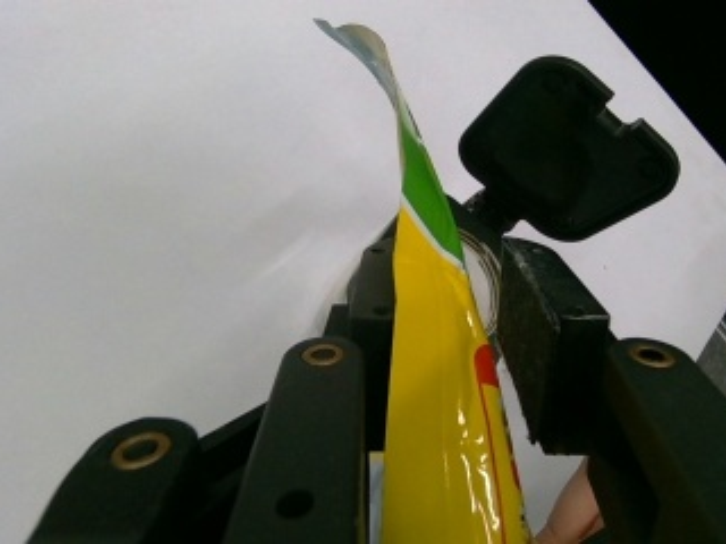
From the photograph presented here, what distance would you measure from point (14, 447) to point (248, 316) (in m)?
0.113

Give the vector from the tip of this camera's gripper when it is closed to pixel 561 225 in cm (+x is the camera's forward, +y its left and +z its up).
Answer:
(10.6, -7.0, 2.3)

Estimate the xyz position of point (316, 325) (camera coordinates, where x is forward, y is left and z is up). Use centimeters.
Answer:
(27.9, 2.5, -3.0)

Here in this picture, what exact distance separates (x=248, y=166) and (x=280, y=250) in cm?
5.3

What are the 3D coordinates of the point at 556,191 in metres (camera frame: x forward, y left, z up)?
(0.204, -0.083, 0.034)

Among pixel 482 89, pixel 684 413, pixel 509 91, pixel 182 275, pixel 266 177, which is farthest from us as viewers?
pixel 482 89

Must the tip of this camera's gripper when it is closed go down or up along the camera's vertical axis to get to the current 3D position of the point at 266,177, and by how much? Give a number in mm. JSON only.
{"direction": "up", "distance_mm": 57}

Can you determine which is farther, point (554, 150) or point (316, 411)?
point (554, 150)

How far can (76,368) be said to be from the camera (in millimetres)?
241

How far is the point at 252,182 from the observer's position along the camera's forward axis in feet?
0.955

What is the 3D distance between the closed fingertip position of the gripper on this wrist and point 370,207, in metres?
0.204

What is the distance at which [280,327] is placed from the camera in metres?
0.273

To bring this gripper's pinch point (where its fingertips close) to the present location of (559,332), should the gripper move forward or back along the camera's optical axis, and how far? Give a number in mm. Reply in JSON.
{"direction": "back", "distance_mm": 36}

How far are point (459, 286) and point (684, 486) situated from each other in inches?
2.01

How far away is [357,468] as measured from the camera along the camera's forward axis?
0.180 feet

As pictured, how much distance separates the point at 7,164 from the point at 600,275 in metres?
0.364

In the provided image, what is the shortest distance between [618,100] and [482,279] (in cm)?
29.2

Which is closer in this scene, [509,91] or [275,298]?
[509,91]

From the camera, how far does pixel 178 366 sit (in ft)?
0.831

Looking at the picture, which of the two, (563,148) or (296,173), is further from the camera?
(296,173)

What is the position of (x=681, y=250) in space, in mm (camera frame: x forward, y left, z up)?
(378, -260, 18)

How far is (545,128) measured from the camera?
0.606ft

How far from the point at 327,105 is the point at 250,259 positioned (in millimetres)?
115

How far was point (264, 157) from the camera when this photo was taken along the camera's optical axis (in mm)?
297

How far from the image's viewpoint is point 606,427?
72mm

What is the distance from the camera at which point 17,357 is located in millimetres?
235

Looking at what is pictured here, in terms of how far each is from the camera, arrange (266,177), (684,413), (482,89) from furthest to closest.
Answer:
(482,89) > (266,177) > (684,413)
